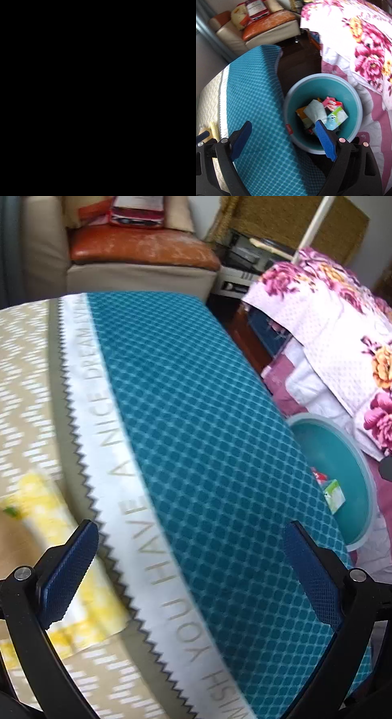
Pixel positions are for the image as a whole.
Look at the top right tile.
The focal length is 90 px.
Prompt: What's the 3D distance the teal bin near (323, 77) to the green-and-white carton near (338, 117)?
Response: 13.9 cm

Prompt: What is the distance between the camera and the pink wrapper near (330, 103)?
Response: 33.4 cm

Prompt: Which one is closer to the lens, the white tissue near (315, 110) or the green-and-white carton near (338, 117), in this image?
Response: the green-and-white carton

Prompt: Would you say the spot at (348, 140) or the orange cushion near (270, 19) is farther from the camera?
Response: the orange cushion near (270, 19)

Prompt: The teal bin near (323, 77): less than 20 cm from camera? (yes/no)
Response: no

